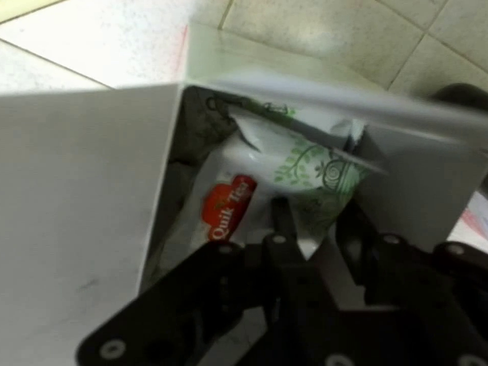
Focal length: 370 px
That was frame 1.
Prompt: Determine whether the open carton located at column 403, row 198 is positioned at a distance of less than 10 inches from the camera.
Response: yes

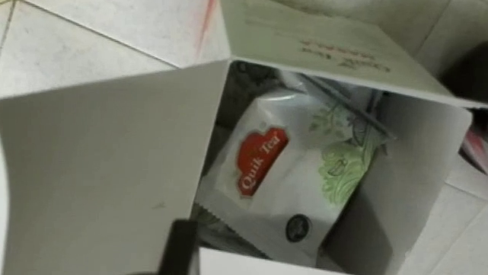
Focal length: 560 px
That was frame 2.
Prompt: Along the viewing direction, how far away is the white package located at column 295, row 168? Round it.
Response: 10 inches

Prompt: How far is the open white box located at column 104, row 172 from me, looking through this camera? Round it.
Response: 7 inches

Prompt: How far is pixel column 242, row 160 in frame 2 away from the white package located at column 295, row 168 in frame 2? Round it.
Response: 1 inch

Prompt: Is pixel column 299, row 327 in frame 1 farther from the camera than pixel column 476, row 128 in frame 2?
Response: no

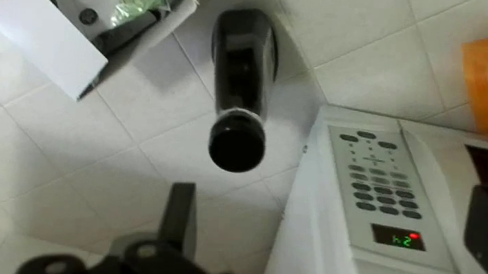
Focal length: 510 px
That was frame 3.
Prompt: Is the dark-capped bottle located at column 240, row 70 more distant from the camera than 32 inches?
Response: no

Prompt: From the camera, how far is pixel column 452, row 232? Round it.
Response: 15 inches

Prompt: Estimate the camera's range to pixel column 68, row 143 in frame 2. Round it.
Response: 6 inches

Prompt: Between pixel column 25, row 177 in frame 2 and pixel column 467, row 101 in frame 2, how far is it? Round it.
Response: 6 inches

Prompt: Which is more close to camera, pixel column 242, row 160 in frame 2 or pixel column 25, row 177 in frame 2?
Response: pixel column 25, row 177 in frame 2

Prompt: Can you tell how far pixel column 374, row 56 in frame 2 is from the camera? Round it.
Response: 10 inches

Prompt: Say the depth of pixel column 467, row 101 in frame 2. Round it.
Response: 8 inches

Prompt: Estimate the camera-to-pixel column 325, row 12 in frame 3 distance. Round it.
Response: 19 inches

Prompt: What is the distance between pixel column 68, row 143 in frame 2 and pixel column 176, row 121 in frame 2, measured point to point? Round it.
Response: 2 inches

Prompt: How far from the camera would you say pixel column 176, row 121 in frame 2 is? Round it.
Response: 7 inches

